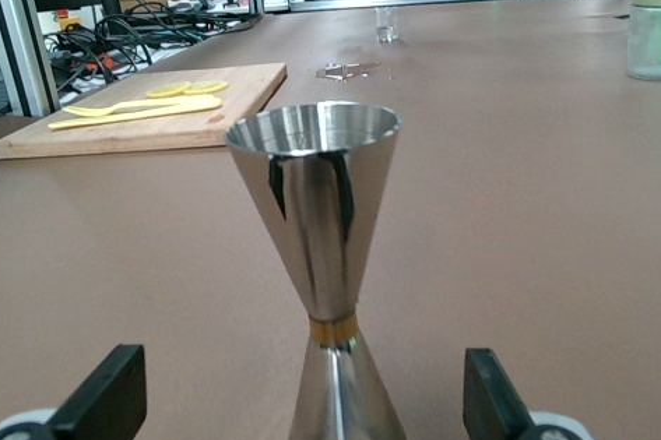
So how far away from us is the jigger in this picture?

12.4 centimetres, roughly.

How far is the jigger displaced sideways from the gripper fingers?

Roughly 0.4 centimetres to the right.

